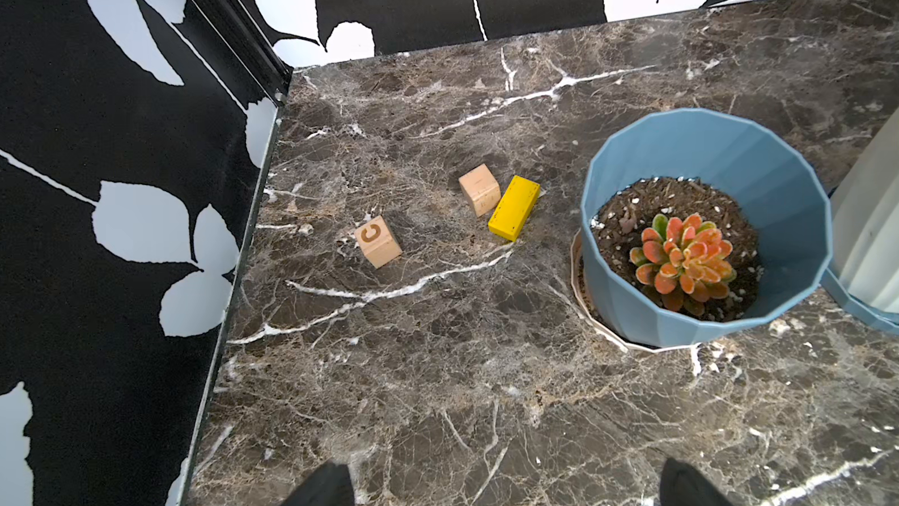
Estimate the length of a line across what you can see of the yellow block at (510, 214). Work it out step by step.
Actual size ≈ 5.9 cm
Opposite edges: (500, 235), (528, 180)
Size in pixels = sqrt((528 - 500)^2 + (235 - 180)^2) = 62 px
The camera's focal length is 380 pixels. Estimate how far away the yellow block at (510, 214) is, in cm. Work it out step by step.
Distance = focal length * actual size / size in pixels = 380 * 5.9 / 62 = 36.2 cm
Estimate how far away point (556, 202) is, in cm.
38.0
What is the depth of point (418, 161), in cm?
42.2
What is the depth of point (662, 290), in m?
0.241
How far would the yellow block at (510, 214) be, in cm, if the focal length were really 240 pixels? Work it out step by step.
Distance = focal length * actual size / size in pixels = 240 * 5.9 / 62 = 22.8 cm
